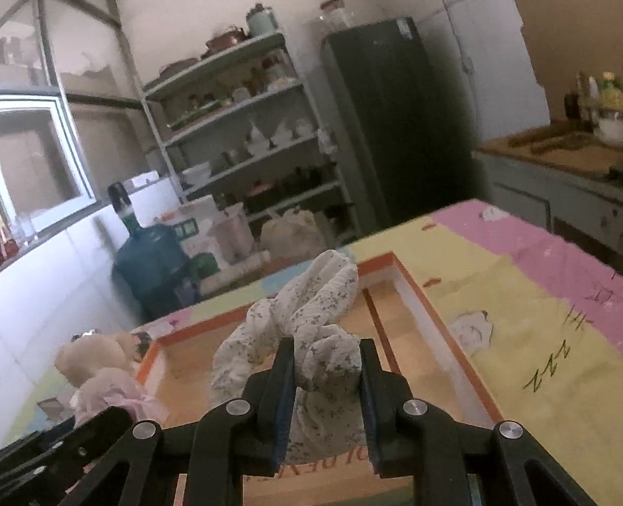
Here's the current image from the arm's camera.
Checking: how far is the spot at <454, 165> from the spot at <283, 169>? Give it in cm. Answer in JSON. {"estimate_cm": 114}
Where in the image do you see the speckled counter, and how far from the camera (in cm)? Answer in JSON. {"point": null, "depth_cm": null}
Where in the image can you see the white floral fabric scrunchie? Answer in JSON. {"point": [306, 325]}
Is the pastel cartoon cloth near <565, 325> further away from the camera than the spot at <304, 129>? Answer in JSON. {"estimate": false}
Depth reading at the spot at <103, 256>? Give it in cm. Answer in JSON. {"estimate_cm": 95}
